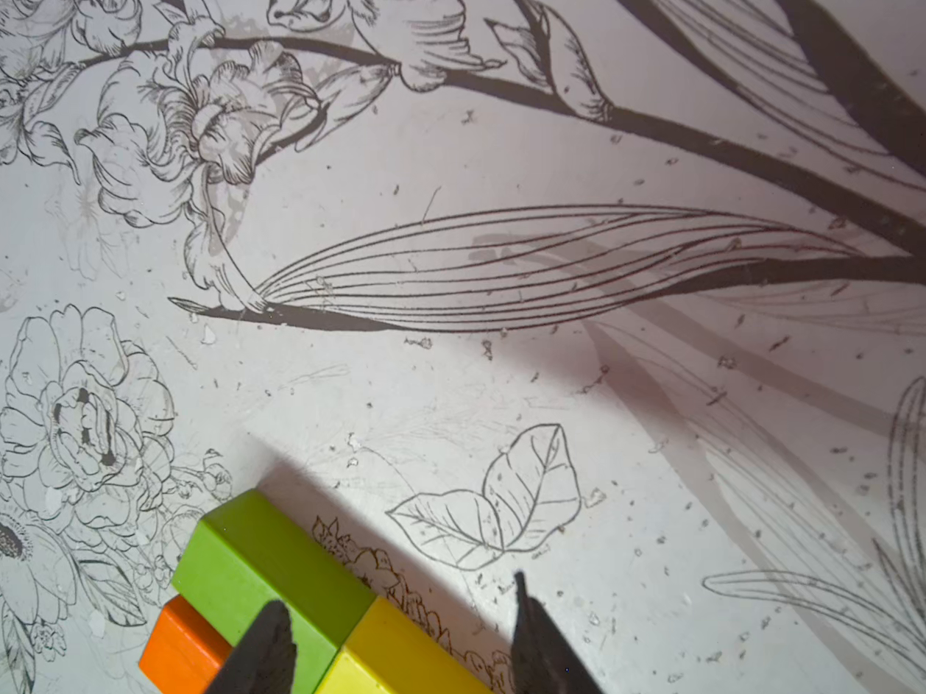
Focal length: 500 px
Query: Would moving the gripper left take it toward the green brick at pixel (252, 560)?
Result: Yep.
Query: If the gripper travels 2 cm the way it's pointing, do its fingertips pass the point level with the green brick at pixel (252, 560)?
Result: Nope.
